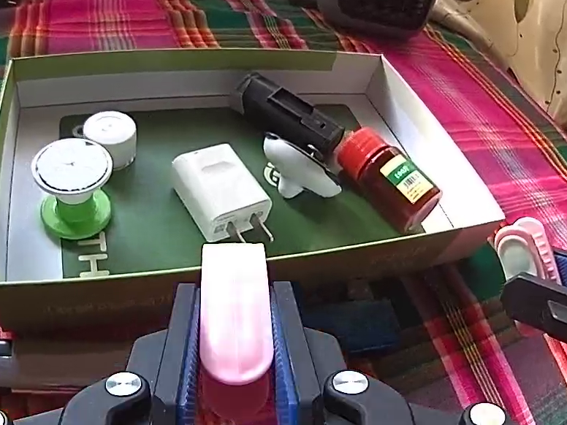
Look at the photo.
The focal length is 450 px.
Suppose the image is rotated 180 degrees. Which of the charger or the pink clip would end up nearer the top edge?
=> The pink clip.
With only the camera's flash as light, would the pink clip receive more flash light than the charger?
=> Yes.
